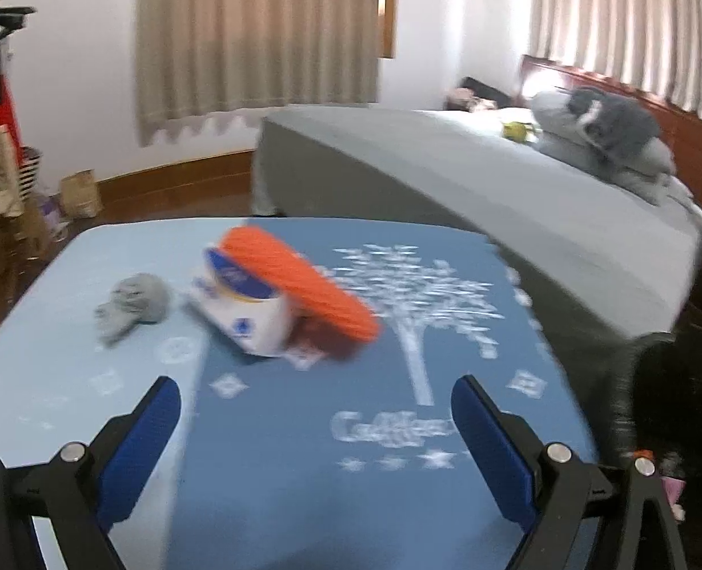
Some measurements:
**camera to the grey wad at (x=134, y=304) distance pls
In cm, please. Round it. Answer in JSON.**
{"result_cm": 26}

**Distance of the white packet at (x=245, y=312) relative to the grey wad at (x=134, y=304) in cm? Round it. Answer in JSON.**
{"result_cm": 11}

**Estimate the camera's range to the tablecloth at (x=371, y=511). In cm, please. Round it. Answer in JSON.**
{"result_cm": 18}

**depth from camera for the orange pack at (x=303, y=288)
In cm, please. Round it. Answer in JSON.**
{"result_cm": 24}

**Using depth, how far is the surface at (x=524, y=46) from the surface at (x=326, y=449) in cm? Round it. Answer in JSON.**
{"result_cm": 317}

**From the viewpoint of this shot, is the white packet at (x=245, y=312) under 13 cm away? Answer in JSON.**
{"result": false}

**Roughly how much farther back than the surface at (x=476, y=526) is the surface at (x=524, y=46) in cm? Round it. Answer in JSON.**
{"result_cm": 196}

